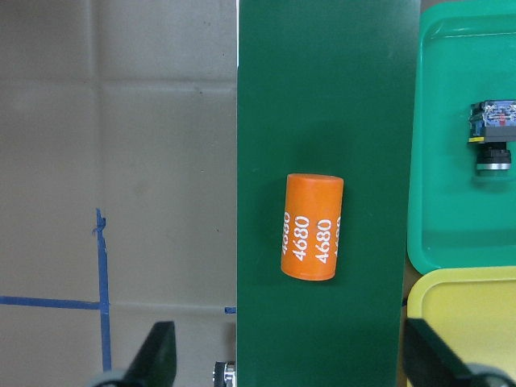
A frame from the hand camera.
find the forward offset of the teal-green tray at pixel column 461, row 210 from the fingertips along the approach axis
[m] 0.229 m forward.
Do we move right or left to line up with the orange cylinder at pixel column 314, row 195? It's right for the orange cylinder at pixel column 314, row 195.
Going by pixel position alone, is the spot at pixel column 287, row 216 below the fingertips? No.
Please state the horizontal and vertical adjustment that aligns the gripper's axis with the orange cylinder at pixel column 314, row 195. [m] You'd move 0.030 m right and 0.045 m up.
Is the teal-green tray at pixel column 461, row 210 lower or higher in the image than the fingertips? In the image, the teal-green tray at pixel column 461, row 210 appears higher than the fingertips.
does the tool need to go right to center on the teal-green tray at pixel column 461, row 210 Yes.
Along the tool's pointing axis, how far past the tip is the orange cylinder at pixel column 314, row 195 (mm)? Approx. 135 mm.
